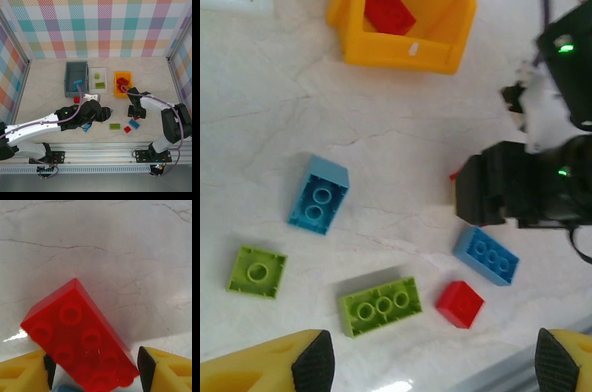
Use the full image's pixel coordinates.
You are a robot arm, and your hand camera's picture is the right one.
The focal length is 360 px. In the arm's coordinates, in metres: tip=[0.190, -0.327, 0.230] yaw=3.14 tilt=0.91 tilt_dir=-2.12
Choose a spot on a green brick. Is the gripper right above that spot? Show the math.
Green brick: pixel (380, 306)
Where the gripper would land: (274, 330)
Error right in the image ~ 0.076 m
Error up in the image ~ 0.018 m
Image right, in the arm's axes = (cos(yaw), sin(yaw)) = (cos(3.14), sin(3.14)) = (-1.000, 0.002)
Image up, in the arm's axes = (-sin(yaw), cos(yaw)) = (-0.002, -1.000)
Move = error right * image right + error up * image up = 0.076 * (-1.000, 0.002) + 0.018 * (-0.002, -1.000) = (-0.076, -0.018) m
New position = tip + move = (0.190, -0.327) + (-0.076, -0.018) = (0.114, -0.345) m
Length of the move = sqrt((-0.076)**2 + (-0.018)**2) = 0.078 m
Lined up (within 0.02 m)? 0.078 >= 0.02, so no
